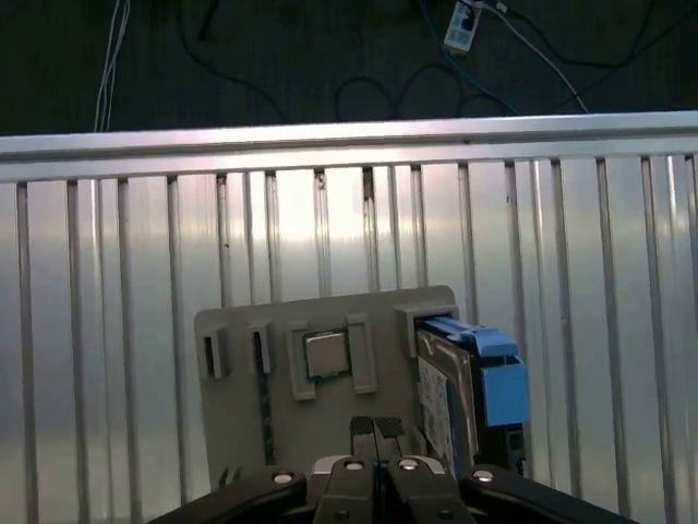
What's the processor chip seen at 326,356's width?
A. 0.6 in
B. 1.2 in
B
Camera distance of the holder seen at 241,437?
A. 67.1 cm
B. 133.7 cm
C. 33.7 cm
C
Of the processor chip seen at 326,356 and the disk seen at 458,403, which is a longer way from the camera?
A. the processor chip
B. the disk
A
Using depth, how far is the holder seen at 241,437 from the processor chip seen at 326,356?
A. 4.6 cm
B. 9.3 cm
B
